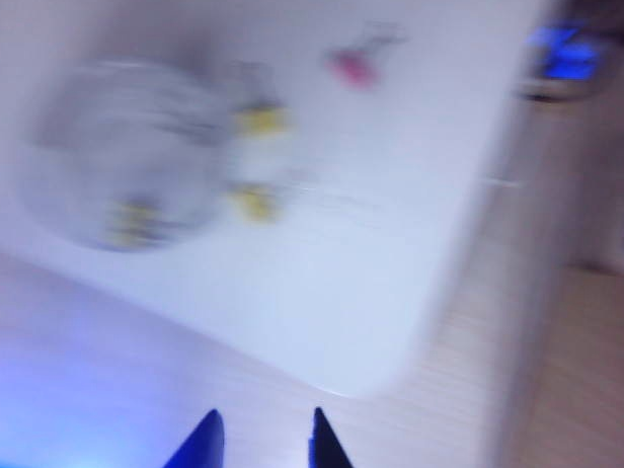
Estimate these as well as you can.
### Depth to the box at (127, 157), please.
28.9 centimetres

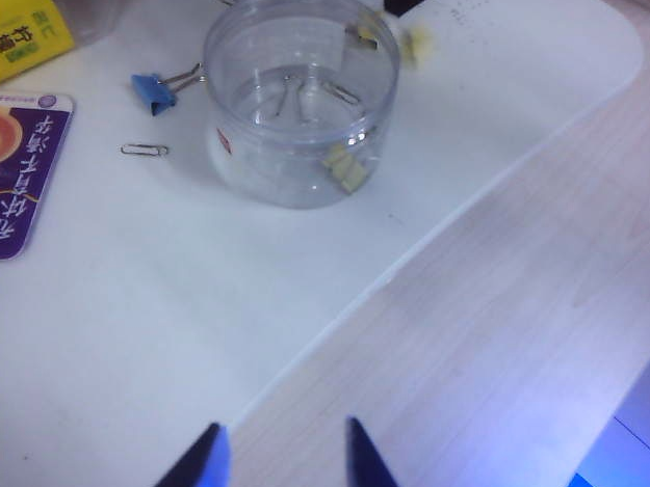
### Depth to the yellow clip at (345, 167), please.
28.8 centimetres

